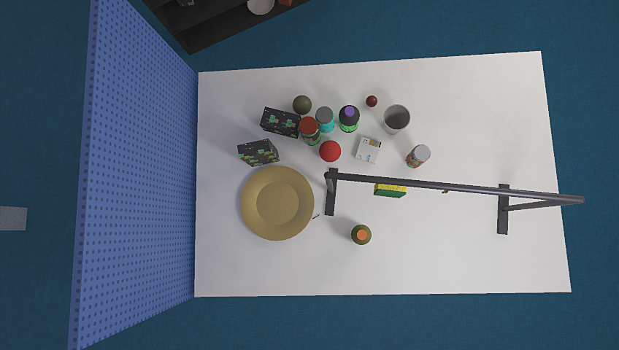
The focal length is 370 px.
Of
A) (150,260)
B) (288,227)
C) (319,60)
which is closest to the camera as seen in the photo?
(150,260)

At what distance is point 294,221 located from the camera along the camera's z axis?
3.985 feet

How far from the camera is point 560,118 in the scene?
72.54 inches

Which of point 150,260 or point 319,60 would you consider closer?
point 150,260

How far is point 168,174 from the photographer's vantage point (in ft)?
3.678

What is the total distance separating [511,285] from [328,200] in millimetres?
625

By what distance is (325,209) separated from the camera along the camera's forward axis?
47.62 inches

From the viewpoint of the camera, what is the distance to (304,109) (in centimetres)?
121.9

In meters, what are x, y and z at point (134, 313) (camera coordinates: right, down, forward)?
(-0.433, 0.343, 0.908)

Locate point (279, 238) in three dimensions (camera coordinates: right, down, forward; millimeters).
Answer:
(-99, 209, 1203)

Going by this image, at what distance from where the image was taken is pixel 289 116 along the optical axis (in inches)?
47.27

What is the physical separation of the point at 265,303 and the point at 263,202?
0.815 m

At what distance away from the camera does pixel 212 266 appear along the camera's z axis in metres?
1.224

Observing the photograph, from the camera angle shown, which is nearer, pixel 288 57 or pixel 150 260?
pixel 150 260

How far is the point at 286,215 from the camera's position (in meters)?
1.224

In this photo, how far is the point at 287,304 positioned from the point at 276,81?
1.108m

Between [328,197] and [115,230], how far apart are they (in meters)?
0.631

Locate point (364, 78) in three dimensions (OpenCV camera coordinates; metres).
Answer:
(0.191, -0.336, 1.274)

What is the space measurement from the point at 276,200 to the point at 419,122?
55.0cm

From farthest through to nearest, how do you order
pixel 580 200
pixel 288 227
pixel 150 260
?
pixel 288 227 > pixel 150 260 > pixel 580 200

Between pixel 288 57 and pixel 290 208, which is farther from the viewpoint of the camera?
pixel 288 57

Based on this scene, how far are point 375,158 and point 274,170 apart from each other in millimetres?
338

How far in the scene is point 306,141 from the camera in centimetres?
119.0
